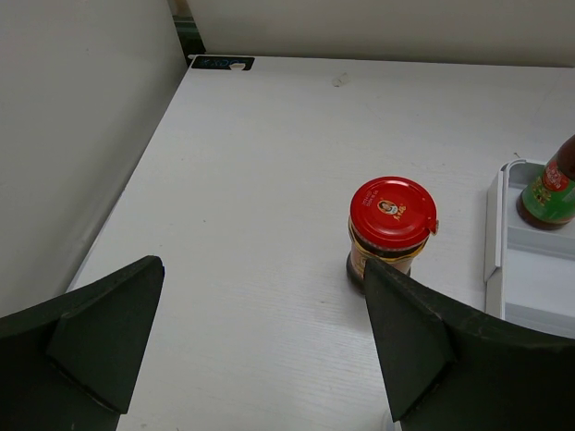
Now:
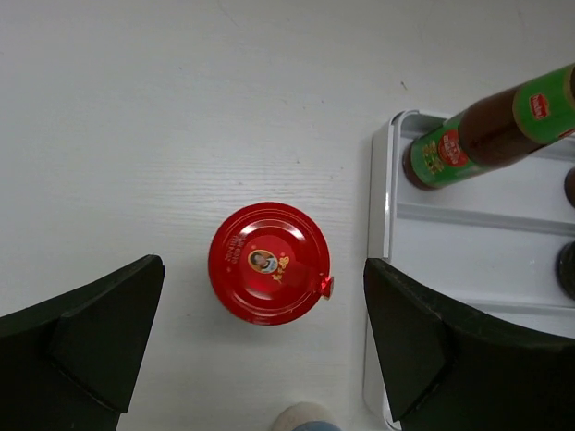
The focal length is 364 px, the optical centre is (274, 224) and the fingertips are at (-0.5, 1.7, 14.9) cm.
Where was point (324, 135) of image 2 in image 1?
[445, 186]
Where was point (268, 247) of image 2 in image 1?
[391, 199]
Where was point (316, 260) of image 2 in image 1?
[426, 210]
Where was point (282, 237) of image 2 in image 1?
[402, 193]
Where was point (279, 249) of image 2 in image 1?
[399, 201]
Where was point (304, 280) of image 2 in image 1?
[417, 221]
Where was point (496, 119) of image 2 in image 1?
out of view
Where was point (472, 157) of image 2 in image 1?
[572, 177]
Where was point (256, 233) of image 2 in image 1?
[383, 188]
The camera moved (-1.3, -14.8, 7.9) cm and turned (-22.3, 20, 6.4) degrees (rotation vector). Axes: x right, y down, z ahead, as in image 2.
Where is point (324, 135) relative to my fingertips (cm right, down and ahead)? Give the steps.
In image 1: (445, 186)
Lens distortion: small
Without the rotation = (445, 186) rotated by (22.3, -20, -6.4) degrees = (304, 26)
Disparity in y = 26 - 135 = -109 px
Pixels from centre = 26 - 224 = -198 px
Depth = (focal length × move down - pixels from centre × move ahead) / disparity = (364 × (-14.8) - (-198) × 7.9) / (-109) = (-5387.2 - (-1564.2)) / (-109) = -3823 / (-109) = 35.1 cm
Right of the camera = (x - centre x) × depth / focal length = (324 - 274) × 35.1 / 364 = 4.8 cm
Down from the camera = (y - centre y) × depth / focal length = (135 - 224) × 35.1 / 364 = -8.6 cm
From the fingertips = (right, down, depth) - fingertips = (4.8, -8.6, 35.1) - (-0.5, 1.7, 14.9) = (5.3, -10.3, 20.2) cm
If I closed now, would that point be between the fingertips? no
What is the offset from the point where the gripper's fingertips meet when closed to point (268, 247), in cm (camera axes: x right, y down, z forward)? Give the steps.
In image 1: (391, 199)
Lens distortion: small
Without the rotation = (391, 199) rotated by (22.3, -20, -6.4) degrees = (252, 42)
Disparity in y = 42 - 247 = -205 px
Pixels from centre = 42 - 224 = -182 px
Depth = (focal length × move down - pixels from centre × move ahead) / disparity = (364 × (-14.8) - (-182) × 7.9) / (-205) = (-5387.2 - (-1437.8)) / (-205) = -3949.4 / (-205) = 19.3 cm
Right of the camera = (x - centre x) × depth / focal length = (268 - 274) × 19.3 / 364 = -0.3 cm
Down from the camera = (y - centre y) × depth / focal length = (247 - 224) × 19.3 / 364 = 1.2 cm
From the fingertips = (right, down, depth) - fingertips = (-0.3, 1.2, 19.3) - (-0.5, 1.7, 14.9) = (0.2, -0.5, 4.4) cm
If I closed now, would that point be between the fingertips? no
